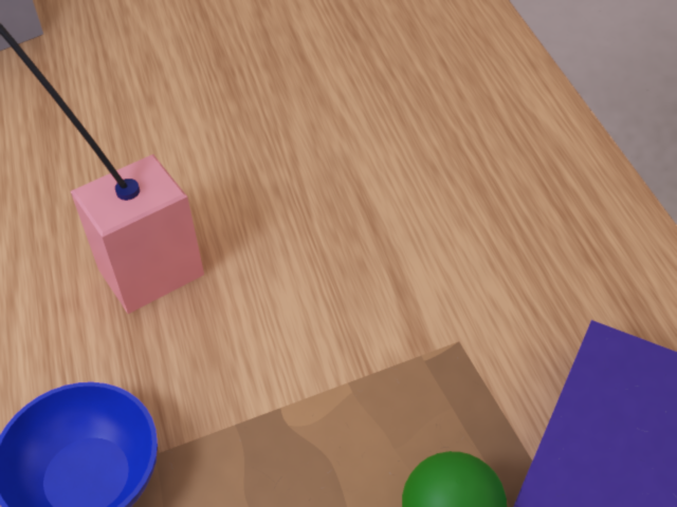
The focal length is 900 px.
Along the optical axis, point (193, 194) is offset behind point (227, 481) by 6 in.
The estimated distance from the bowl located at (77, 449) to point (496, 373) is 11 in.
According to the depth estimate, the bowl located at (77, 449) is 23 in from the camera.
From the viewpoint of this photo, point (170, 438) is 23 in away.
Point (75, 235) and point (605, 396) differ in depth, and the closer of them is point (605, 396).
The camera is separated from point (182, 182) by 29 in.
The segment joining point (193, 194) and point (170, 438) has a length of 9 in.
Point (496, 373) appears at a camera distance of 24 in.
